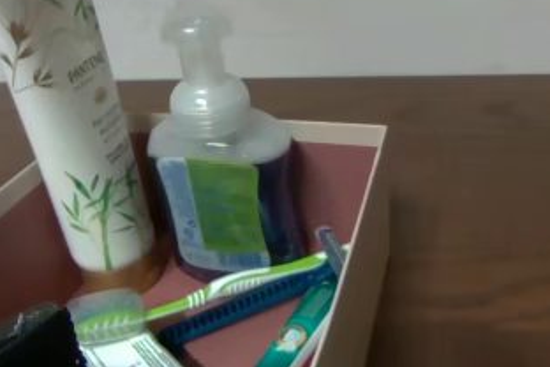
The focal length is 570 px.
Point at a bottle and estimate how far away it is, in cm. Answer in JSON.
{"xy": [221, 142], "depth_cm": 29.6}
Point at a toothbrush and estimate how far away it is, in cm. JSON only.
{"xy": [115, 323], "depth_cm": 27.6}
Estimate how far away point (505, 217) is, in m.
0.396
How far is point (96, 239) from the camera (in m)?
0.318
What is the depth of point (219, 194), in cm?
30.9
